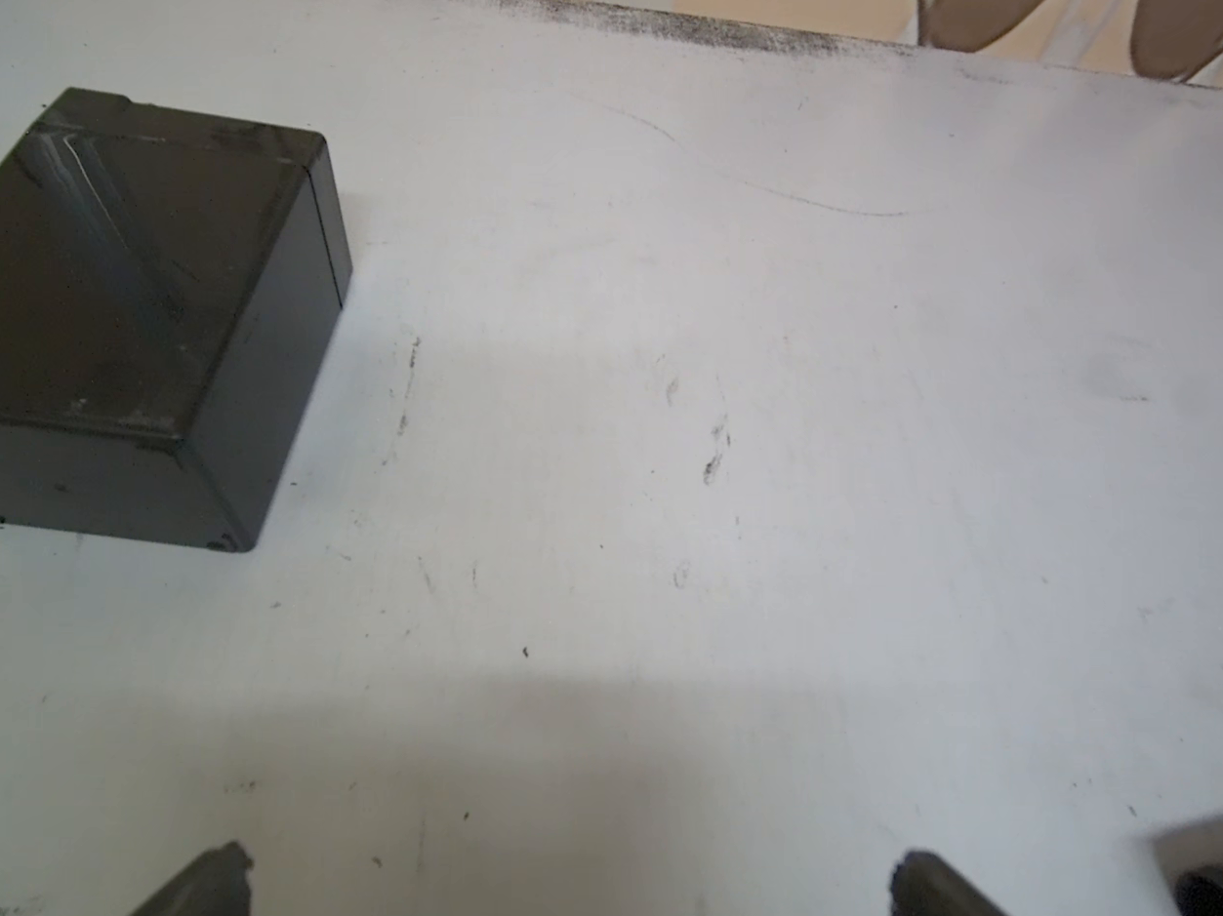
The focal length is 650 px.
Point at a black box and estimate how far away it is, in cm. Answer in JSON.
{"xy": [94, 318], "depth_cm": 14.2}
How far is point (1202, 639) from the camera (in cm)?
18.1
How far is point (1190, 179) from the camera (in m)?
0.31
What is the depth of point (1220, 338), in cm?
25.1
